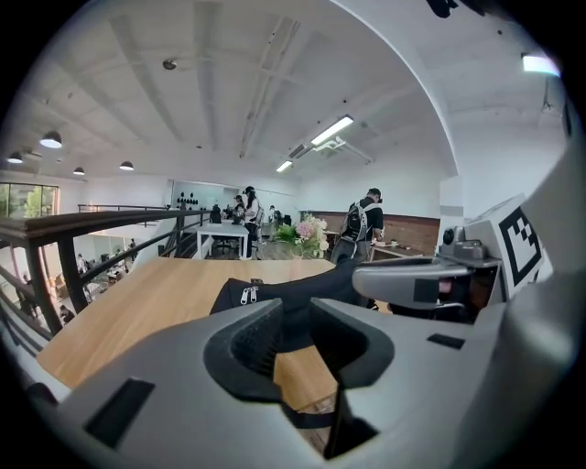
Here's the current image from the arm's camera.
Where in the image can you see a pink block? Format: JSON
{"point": null}
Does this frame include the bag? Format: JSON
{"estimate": true}
